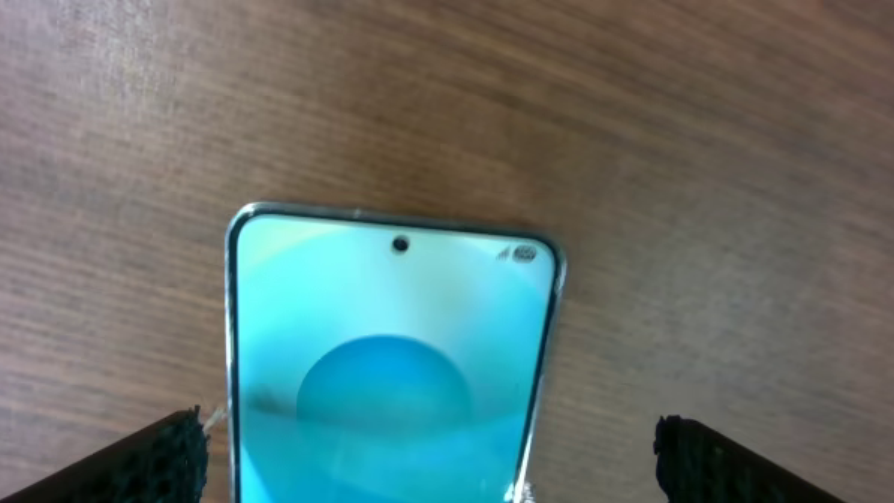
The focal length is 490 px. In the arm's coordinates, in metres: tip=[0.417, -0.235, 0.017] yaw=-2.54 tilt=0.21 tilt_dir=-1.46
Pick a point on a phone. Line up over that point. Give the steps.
Phone: pixel (391, 309)
Going straight down, the gripper lands at: (429, 396)
Gap right in the picture ≈ -0.008 m
Gap up in the picture ≈ 0.021 m
Picture right, in the arm's axes = (cos(yaw), sin(yaw)) = (cos(-2.54), sin(-2.54)) = (-0.824, -0.566)
Picture up, in the arm's axes = (-sin(yaw), cos(yaw)) = (0.566, -0.824)
Move = gap right * picture right + gap up * picture up = -0.008 * (-0.824, -0.566) + 0.021 * (0.566, -0.824) = (0.018, -0.013) m
Target = tip + move = (0.417, -0.235) + (0.018, -0.013) = (0.435, -0.248) m
Distance to move = sqrt(0.018^2 + (-0.013)^2) = 0.022 m
Lined up already (within 0.02 m)? 0.022 >= 0.02, so no
